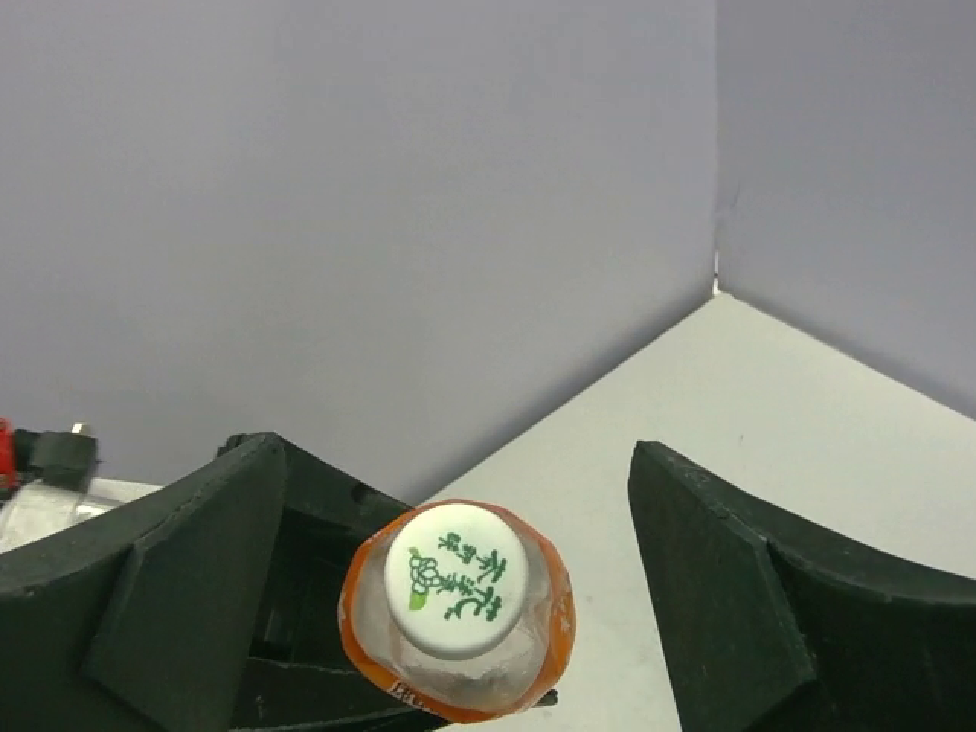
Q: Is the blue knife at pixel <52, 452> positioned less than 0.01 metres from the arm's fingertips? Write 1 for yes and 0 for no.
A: I can't tell, because I don't see any blue knife.
Q: Point to the white cap, then give the depth in m.
A: <455, 580>, 0.136 metres
